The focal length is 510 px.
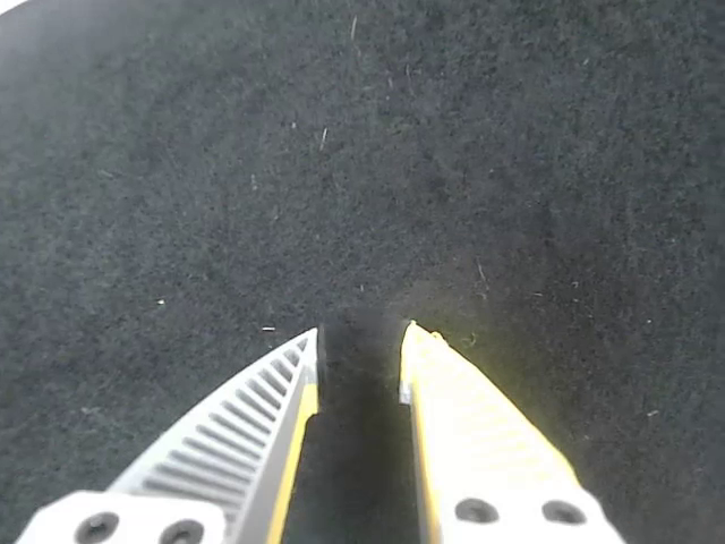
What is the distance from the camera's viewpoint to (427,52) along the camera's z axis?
13.4 cm

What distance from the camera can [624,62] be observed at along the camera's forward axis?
14.2 cm

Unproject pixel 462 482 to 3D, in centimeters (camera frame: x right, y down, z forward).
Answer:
(1.8, 3.5, 8.2)

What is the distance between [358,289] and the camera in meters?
0.138

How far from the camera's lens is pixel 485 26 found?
0.135 meters

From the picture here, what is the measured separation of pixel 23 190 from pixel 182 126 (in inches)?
1.60

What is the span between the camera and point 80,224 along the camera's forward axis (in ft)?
0.416

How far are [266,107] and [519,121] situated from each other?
0.221 feet

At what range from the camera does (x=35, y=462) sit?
132mm

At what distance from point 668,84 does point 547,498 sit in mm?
125

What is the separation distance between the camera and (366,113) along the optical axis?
134mm

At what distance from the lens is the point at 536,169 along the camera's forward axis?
14.2 cm

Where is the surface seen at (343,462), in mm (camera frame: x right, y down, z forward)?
(-2, 55, 143)

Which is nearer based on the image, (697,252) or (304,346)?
(304,346)

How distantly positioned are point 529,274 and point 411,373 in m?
0.050

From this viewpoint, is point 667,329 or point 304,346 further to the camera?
point 667,329

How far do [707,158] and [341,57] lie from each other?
109 mm

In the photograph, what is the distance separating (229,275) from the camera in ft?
0.437

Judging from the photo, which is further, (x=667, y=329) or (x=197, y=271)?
(x=667, y=329)

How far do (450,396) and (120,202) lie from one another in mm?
91

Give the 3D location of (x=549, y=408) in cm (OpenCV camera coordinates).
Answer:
(5.7, 4.1, 15.0)
